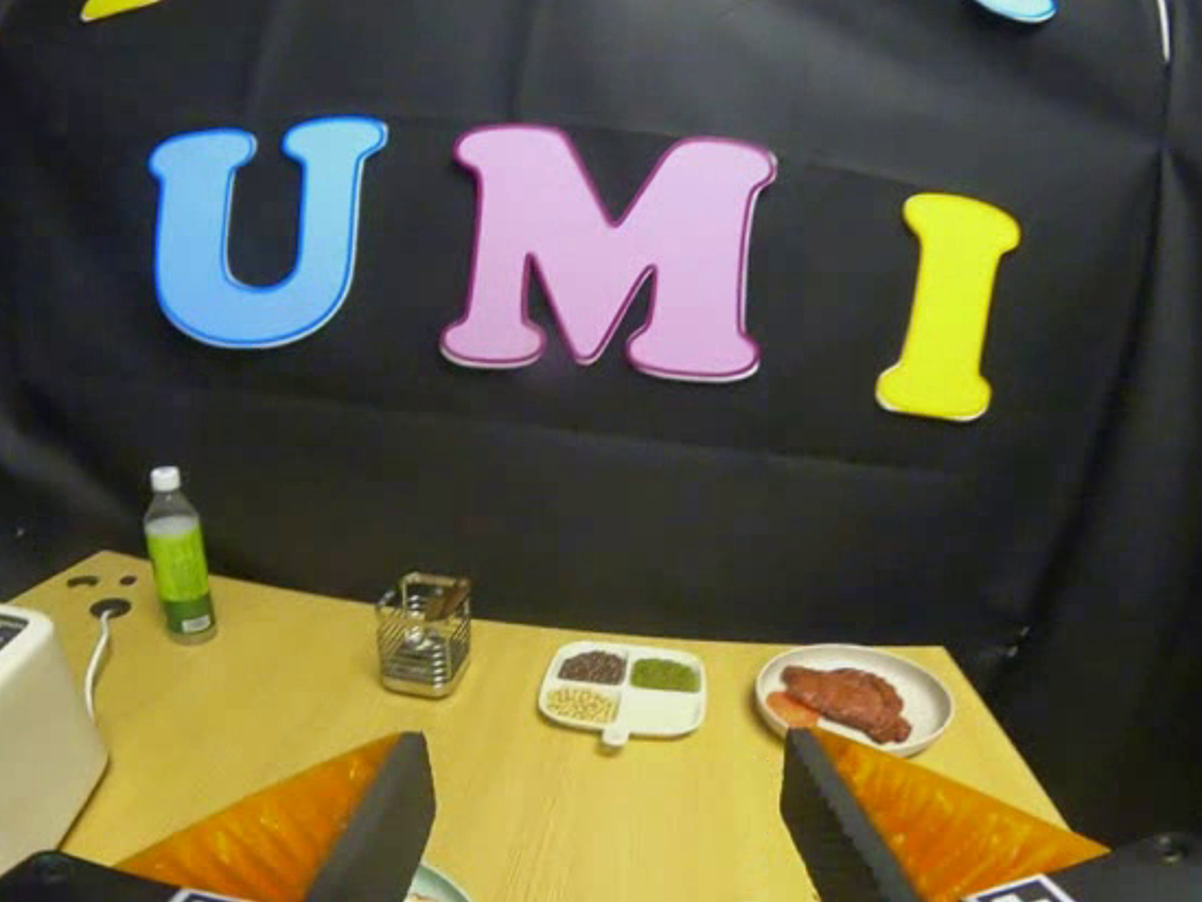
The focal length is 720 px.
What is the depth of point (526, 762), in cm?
55.7
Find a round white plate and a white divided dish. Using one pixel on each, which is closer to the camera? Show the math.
Round white plate: pixel (830, 655), depth ~ 72.4 cm
White divided dish: pixel (655, 710), depth ~ 63.0 cm
Compare the depths: 63.0 < 72.4
Answer: white divided dish
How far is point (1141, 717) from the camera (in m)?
0.654
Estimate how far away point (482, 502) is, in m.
0.841
